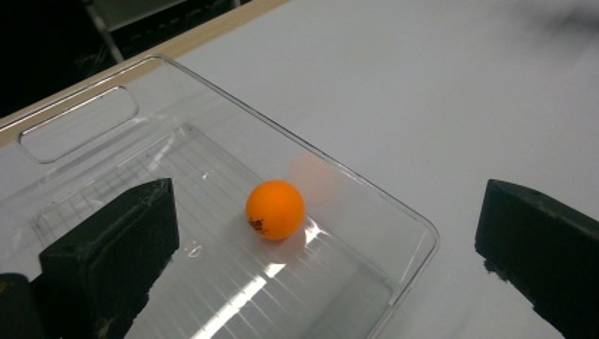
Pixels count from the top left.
[INFO] est. distance the orange ball at <276, 209> to pixel <589, 160>: 26.8 cm
[INFO] distant one of the orange ball at <276, 209>, pixel <68, 187>: Pixel <68, 187>
[INFO] pixel <165, 139> depth value: 30.3 cm
[INFO] camera proximity pixel <393, 34> vs pixel <181, 143>: Pixel <181, 143>
[INFO] pixel <589, 160> depth estimate: 25.7 cm
[INFO] camera range to pixel <452, 137>: 28.3 cm
